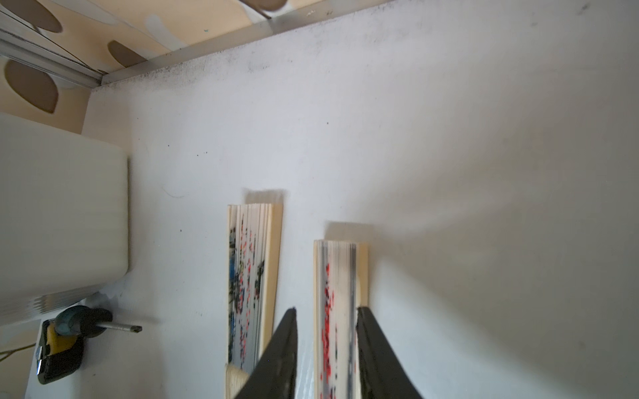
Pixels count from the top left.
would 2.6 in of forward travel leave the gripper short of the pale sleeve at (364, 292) I can't spot any pale sleeve.
